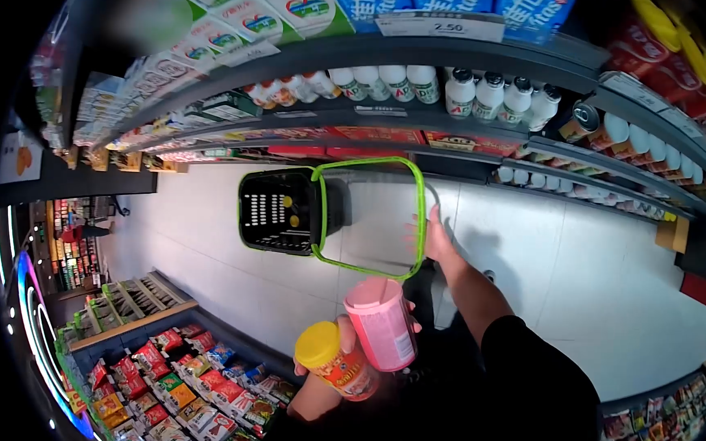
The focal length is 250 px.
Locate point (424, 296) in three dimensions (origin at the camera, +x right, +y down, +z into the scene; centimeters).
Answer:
(25.4, 27.5, 84.4)

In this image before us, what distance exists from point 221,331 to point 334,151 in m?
1.81

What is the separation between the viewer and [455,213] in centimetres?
114.5

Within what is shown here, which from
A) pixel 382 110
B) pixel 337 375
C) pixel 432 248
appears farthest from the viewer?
pixel 432 248

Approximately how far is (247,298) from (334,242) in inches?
32.93

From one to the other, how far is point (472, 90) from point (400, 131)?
30.5cm

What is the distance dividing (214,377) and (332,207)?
4.772 ft

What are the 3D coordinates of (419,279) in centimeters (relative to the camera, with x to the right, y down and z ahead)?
(26.5, 24.0, 97.0)

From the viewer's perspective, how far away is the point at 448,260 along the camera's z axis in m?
0.55

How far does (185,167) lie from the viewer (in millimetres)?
1865

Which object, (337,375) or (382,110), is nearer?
(337,375)

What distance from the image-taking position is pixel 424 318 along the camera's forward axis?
0.72 metres

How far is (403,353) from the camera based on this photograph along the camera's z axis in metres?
0.25

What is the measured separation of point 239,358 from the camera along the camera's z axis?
4.985 feet

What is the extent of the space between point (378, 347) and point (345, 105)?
481mm

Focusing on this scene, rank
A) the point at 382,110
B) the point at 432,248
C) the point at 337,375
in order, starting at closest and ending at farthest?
1. the point at 337,375
2. the point at 382,110
3. the point at 432,248

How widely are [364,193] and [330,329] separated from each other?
3.523 feet

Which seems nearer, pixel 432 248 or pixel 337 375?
pixel 337 375

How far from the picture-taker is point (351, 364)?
0.26 meters

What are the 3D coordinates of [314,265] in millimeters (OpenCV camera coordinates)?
(-225, 264, 1443)

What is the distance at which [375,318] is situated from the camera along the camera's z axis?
0.24 metres

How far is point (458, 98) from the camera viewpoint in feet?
1.12
